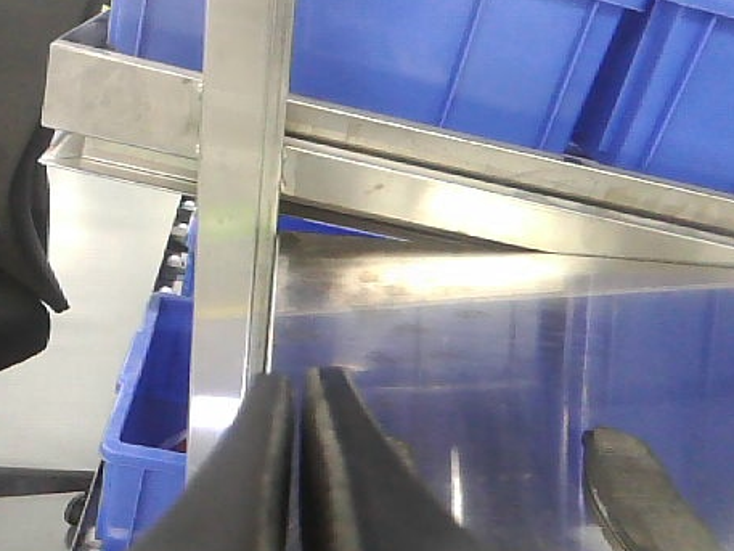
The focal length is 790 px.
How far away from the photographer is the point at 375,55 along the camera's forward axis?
0.715 m

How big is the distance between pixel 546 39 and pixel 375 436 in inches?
26.75

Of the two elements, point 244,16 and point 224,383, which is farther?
point 224,383

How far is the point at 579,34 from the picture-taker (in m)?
0.719

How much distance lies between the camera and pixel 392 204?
0.637 meters

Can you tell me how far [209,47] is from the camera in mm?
556

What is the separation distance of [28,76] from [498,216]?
0.664m

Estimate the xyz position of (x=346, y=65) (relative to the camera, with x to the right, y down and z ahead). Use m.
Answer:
(-0.019, -0.193, 0.718)

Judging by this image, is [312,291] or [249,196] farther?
[249,196]

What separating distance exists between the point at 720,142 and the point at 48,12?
78.4 cm

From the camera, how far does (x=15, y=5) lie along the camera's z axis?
3.220 feet

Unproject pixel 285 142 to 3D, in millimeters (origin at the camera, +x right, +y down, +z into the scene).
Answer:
(-64, -104, 611)

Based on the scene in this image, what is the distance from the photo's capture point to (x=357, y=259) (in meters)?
0.601

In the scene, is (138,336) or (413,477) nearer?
(413,477)

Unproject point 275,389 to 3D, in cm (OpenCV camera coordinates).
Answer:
(-1.3, 1.6, 11.3)

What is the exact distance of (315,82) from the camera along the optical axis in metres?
0.724

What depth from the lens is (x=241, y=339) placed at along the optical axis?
2.155ft

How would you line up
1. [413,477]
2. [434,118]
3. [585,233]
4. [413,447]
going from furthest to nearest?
[434,118], [585,233], [413,447], [413,477]

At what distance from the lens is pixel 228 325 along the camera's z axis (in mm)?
651

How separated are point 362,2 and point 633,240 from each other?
30.6 cm

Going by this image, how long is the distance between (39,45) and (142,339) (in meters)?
0.400

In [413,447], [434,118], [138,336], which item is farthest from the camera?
[138,336]

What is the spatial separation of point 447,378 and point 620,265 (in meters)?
0.260
